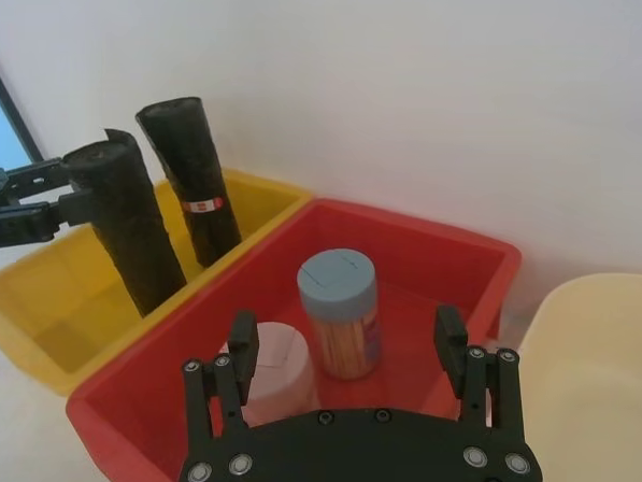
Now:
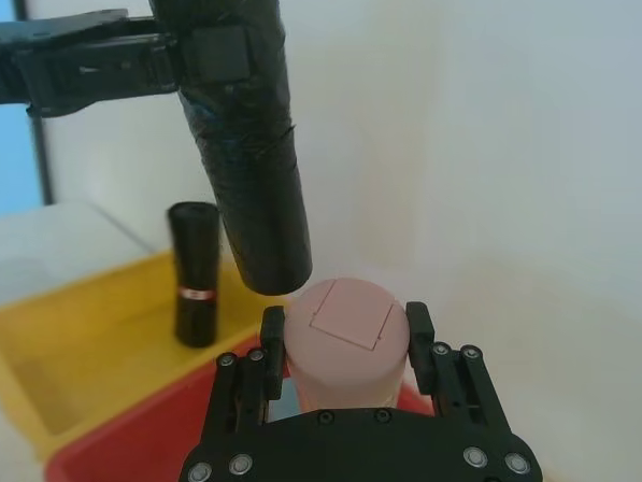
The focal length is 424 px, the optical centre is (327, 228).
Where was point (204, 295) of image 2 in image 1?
[213, 204]
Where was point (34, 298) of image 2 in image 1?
[32, 255]
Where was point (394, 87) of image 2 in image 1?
out of view
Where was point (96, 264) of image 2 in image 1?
hidden
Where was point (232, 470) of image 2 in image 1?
on the gripper
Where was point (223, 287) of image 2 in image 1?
[236, 200]
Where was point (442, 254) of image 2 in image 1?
[473, 39]
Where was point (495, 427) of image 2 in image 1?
on the gripper
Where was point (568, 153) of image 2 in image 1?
out of view
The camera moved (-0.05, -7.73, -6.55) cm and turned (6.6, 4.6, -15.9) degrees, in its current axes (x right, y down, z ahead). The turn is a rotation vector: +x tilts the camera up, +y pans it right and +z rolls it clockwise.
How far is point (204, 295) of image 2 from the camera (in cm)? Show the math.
Same point in image 1: (213, 204)
Lens distortion: small
With the camera's turn undone = (213, 204) rotated by (-6.6, -4.6, 15.9) degrees = (181, 217)
Shift in y = 217 - 295 = -78 px
Pixels from centre = 217 - 228 = -11 px
Depth = (focal length * move down - pixels from centre * move ahead) / shift = (424 * (-7.73) - (-11) * (-6.55)) / (-78) = (-3277.52 - 72.05) / (-78) = -3349.57 / (-78) = 42.9 cm
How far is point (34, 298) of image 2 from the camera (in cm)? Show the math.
Same point in image 1: (32, 255)
Lens distortion: small
With the camera's turn undone = (32, 255) rotated by (-6.6, -4.6, 15.9) degrees = (-25, 214)
Shift in y = 214 - 298 = -84 px
Pixels from centre = 214 - 228 = -14 px
Depth = (focal length * move down - pixels from centre * move ahead) / shift = (424 * (-7.73) - (-14) * (-6.55)) / (-84) = (-3277.52 - 91.7) / (-84) = -3369.22 / (-84) = 40.1 cm
